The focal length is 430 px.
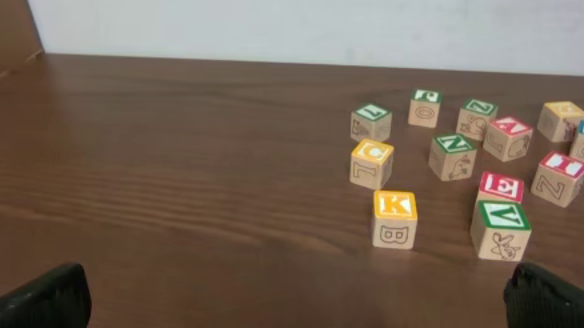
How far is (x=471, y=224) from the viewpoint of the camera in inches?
13.44

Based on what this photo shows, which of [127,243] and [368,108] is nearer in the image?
[127,243]

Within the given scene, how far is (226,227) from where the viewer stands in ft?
1.145

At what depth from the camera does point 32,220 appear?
1.190ft

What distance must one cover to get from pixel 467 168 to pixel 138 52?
0.515 m

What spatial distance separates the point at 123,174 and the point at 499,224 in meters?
0.324

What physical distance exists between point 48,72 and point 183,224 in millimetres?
421

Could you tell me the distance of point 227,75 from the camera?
59.3cm

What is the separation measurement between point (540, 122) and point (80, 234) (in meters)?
0.450

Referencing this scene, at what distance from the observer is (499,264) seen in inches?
12.17

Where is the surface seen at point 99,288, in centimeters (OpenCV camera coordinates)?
(-13.3, 8.6, 30.4)

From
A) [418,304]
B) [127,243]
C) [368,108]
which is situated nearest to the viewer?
[418,304]

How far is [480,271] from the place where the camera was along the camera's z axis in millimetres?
305

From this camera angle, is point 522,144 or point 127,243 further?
point 522,144

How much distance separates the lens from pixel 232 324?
0.910 feet

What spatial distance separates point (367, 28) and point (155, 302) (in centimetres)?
44.0

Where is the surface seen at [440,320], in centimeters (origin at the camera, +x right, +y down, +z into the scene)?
(9.3, 9.7, 27.6)

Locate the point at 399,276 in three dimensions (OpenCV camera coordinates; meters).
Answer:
(0.074, 0.077, 0.304)

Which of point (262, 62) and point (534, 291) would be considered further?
point (262, 62)

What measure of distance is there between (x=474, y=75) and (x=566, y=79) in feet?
0.379

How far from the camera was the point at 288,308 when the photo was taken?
11.27 inches

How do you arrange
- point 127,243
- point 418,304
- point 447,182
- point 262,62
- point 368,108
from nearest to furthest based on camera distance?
point 418,304 → point 127,243 → point 447,182 → point 368,108 → point 262,62

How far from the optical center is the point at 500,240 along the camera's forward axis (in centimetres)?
30.2
